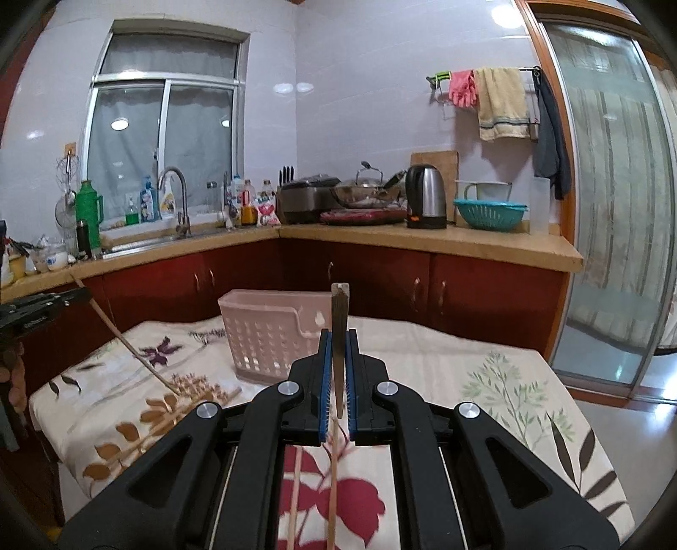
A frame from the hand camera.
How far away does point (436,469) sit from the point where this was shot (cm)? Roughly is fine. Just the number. 4
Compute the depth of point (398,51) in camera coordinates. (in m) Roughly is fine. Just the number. 1.07
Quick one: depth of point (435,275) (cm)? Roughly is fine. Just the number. 70
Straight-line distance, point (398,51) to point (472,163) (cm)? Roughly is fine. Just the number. 81
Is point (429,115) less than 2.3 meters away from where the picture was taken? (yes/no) yes
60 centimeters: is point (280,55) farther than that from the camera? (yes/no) yes
